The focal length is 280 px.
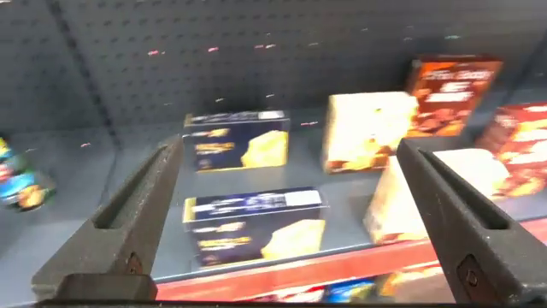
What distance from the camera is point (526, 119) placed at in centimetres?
36.0

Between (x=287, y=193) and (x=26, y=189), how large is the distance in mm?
395

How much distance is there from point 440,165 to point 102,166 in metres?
0.574

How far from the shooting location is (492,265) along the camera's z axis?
68 mm

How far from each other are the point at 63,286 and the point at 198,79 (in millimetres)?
486

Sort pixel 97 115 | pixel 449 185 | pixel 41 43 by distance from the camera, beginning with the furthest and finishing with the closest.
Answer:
pixel 97 115 → pixel 41 43 → pixel 449 185

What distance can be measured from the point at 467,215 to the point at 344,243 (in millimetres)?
374

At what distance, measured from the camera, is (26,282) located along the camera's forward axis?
0.366 m

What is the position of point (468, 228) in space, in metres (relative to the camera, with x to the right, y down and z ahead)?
(0.055, 0.020, 0.077)

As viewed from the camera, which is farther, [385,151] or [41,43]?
[385,151]

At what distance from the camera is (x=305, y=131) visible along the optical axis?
63.8 centimetres

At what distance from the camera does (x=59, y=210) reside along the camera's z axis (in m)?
0.454

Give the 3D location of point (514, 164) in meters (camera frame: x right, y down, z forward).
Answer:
(0.378, 0.010, 0.423)

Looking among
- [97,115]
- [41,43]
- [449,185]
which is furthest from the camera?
[97,115]

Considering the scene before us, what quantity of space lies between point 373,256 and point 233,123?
0.303 meters

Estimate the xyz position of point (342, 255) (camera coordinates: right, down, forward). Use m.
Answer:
(0.109, 0.147, 0.419)

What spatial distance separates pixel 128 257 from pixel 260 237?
0.305 meters

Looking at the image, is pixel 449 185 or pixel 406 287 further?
pixel 406 287

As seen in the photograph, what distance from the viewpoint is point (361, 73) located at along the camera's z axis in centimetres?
56.2

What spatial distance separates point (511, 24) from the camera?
0.548 metres

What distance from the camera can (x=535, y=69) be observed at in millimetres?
639

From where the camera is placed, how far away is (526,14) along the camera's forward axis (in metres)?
0.538
